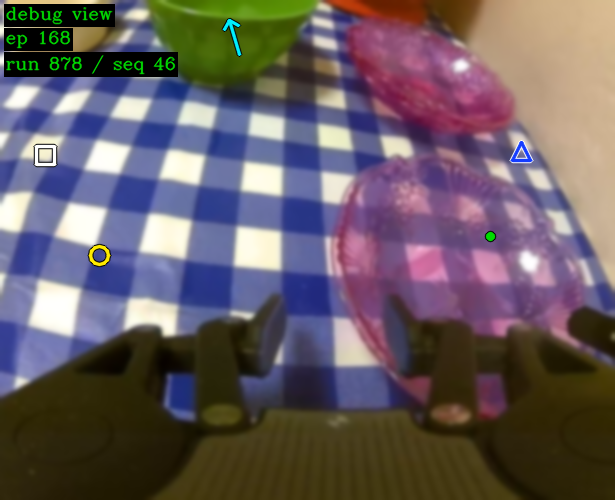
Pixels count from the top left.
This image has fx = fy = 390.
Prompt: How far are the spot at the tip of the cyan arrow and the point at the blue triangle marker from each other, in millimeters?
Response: ~322 mm.

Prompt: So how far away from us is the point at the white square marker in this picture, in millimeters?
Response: ~224 mm.

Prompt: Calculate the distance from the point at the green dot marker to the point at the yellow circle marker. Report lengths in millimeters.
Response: ~237 mm.

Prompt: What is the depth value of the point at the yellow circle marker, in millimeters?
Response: ~200 mm.

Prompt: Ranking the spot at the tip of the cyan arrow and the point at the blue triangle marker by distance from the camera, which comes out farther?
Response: The point at the blue triangle marker.

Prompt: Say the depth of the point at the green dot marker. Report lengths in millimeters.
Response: ~231 mm.

